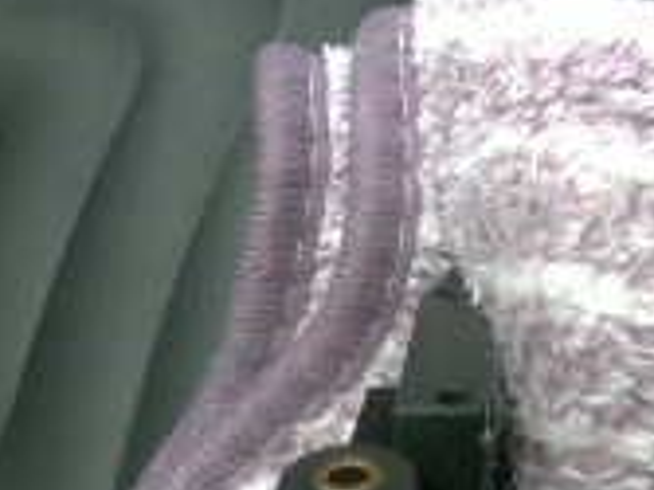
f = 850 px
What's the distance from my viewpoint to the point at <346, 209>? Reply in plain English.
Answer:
The point at <346, 209> appears at a camera distance of 122 mm.
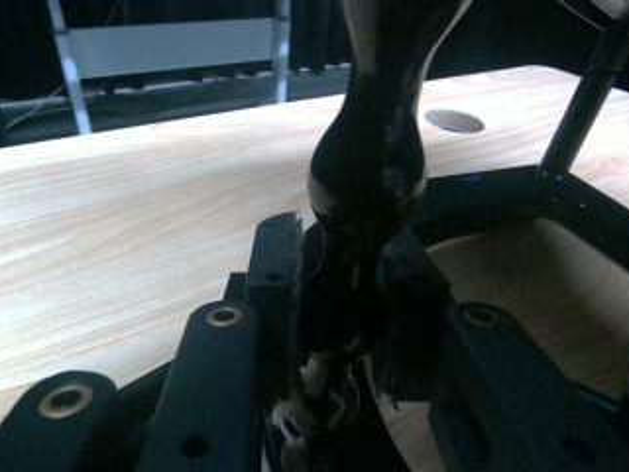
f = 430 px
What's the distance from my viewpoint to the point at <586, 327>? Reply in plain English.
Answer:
The point at <586, 327> appears at a camera distance of 192 mm.
